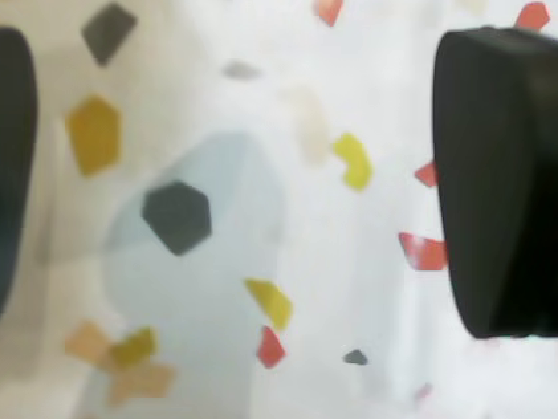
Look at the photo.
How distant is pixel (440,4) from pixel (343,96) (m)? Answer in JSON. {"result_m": 0.034}
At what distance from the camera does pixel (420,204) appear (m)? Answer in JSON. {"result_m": 0.166}
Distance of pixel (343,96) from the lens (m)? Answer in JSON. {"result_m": 0.158}
